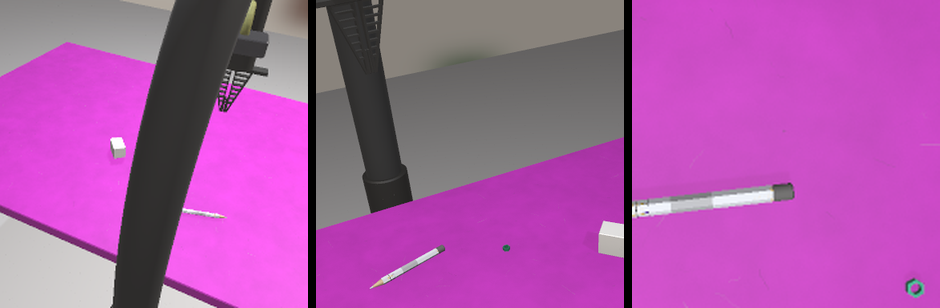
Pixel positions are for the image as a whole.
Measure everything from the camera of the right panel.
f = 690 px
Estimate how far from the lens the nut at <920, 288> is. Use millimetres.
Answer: Maybe 430 mm.
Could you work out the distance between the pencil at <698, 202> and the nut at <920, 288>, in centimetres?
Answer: 14.3 cm
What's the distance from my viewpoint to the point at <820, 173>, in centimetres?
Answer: About 42.2 cm from the camera.
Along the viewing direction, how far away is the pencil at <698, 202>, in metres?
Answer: About 0.404 m.
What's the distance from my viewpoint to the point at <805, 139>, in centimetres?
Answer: The depth is 41.9 cm.
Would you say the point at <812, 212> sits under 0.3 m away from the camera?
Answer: No
